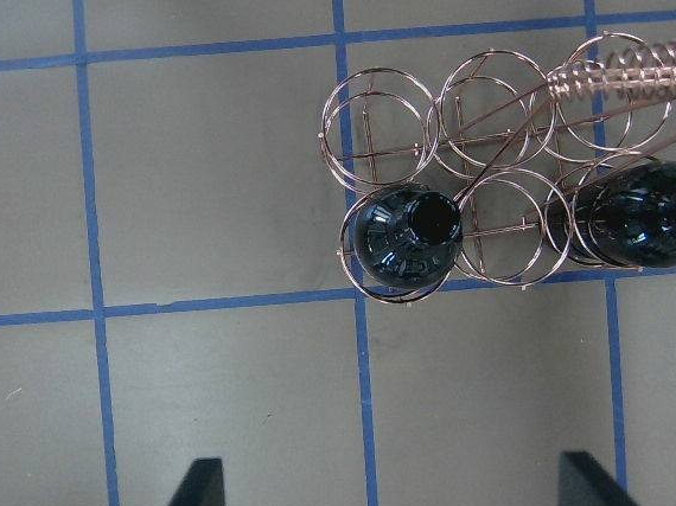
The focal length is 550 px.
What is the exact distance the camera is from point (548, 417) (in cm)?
51.3

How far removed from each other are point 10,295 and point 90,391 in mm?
118

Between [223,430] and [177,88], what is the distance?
0.325m

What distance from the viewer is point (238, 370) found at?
0.518 meters

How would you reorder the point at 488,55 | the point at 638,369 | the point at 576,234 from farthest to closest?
1. the point at 638,369
2. the point at 488,55
3. the point at 576,234

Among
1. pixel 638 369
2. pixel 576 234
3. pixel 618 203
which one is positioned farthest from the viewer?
pixel 638 369

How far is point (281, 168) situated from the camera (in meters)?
0.518

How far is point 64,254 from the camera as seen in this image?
52.0 cm

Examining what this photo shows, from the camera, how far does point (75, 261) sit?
1.707ft

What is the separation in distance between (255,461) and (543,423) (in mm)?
276

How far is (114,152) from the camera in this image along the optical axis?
0.520 m

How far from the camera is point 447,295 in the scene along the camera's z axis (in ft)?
1.689

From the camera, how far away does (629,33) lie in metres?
0.513

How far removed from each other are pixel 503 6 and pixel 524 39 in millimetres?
37

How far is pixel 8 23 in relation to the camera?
1.709 ft

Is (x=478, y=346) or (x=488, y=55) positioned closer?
(x=488, y=55)

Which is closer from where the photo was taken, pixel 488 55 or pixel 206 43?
pixel 488 55

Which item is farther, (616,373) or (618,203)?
(616,373)

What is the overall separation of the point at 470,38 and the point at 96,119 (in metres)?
0.358

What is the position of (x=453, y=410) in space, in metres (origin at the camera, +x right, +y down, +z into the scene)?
(0.110, 0.149, 0.514)

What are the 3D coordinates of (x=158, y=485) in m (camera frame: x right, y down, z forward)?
(-0.170, 0.220, 0.519)

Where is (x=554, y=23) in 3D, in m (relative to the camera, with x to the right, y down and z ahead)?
(0.204, -0.217, 0.514)

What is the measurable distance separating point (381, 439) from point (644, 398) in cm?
25.4
